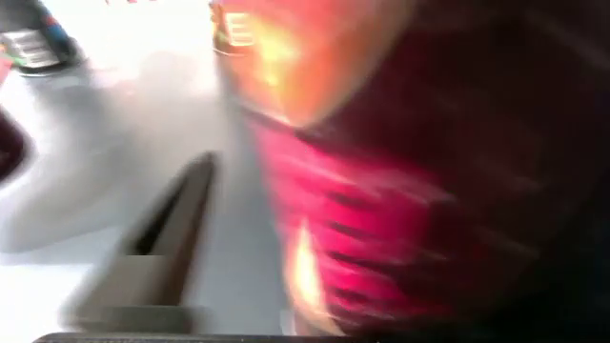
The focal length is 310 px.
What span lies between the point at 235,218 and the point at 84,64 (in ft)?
0.98

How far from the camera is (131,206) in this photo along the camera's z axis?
207mm

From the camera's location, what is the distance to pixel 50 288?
170 millimetres

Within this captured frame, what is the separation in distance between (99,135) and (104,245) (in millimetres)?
118

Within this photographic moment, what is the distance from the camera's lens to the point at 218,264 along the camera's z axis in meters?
0.19

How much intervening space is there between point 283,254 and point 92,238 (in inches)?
4.65

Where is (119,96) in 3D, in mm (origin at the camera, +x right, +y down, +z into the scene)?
(-182, -73, 305)

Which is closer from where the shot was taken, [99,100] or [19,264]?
[19,264]

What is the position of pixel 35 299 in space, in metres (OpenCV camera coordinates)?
(-0.144, 0.069, 0.166)

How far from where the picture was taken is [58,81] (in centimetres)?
33.0

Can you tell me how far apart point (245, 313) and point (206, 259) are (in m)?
0.04

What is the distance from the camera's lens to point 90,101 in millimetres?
300

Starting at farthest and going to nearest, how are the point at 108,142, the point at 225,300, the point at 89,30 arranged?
the point at 89,30, the point at 108,142, the point at 225,300

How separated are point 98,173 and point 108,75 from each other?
0.16 m

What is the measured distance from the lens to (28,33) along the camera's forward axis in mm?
307

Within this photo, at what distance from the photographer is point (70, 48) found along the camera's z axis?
343 millimetres

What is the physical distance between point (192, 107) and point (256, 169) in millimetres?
103

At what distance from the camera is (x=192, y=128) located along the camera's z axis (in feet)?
0.88

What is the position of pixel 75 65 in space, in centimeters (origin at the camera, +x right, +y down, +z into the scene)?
(-26.2, -12.1, 35.5)

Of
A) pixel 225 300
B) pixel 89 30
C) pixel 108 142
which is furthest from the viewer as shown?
pixel 89 30

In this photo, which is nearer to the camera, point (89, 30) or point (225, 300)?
point (225, 300)

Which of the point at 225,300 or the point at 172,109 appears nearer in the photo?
the point at 225,300

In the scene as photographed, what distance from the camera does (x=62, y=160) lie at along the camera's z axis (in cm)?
24.1
